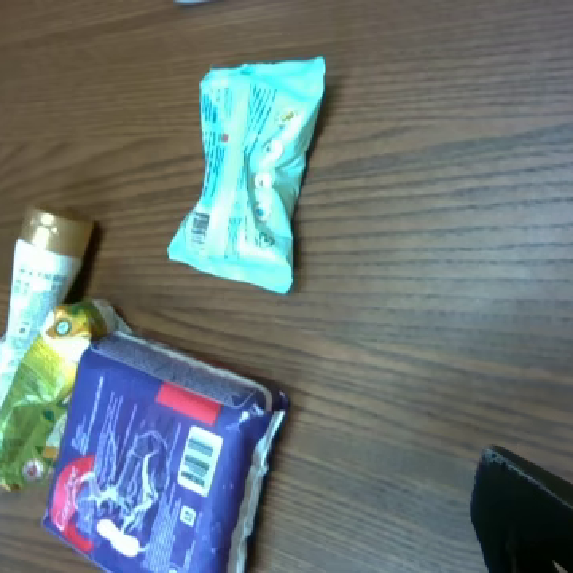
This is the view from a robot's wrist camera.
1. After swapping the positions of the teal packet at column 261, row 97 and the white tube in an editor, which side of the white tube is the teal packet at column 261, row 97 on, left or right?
left
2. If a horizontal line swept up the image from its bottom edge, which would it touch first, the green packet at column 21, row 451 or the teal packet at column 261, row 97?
the green packet
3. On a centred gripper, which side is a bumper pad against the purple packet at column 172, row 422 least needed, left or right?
right
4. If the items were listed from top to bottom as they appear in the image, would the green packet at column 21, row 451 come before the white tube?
no
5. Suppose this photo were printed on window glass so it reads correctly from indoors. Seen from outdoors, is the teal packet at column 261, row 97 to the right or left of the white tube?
left
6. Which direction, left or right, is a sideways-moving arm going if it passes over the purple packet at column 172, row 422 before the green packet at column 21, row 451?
left
